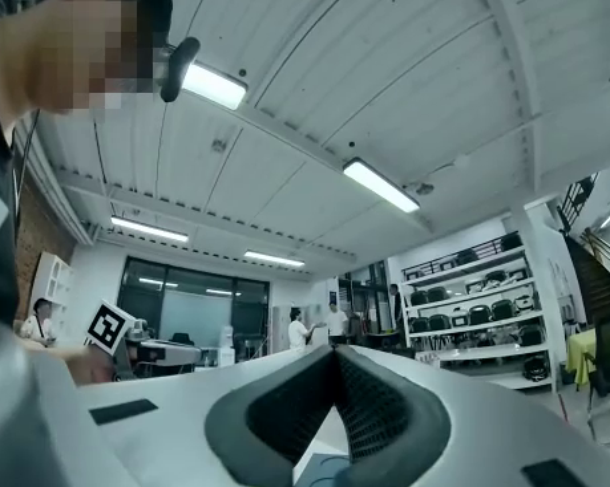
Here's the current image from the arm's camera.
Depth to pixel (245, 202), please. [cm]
283.7 cm
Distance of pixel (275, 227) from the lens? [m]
3.490 m
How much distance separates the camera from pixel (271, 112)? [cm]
159.9 cm
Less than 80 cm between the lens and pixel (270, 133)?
Nope
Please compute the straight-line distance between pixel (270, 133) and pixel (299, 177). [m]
0.888 m
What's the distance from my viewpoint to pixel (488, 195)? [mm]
2365 mm
